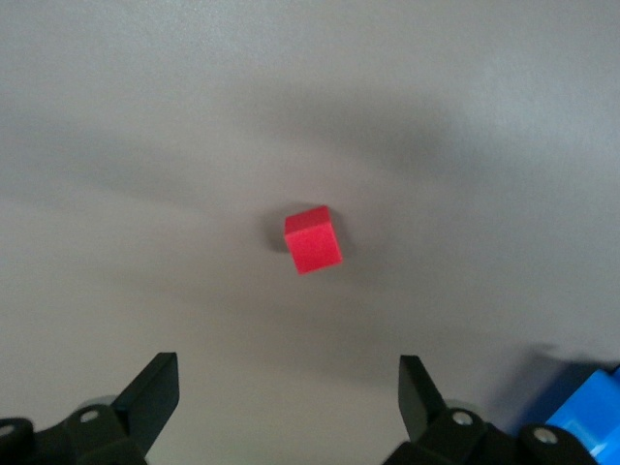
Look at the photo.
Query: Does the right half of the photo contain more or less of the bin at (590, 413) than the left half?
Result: More.
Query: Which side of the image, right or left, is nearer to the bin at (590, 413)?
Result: Right.
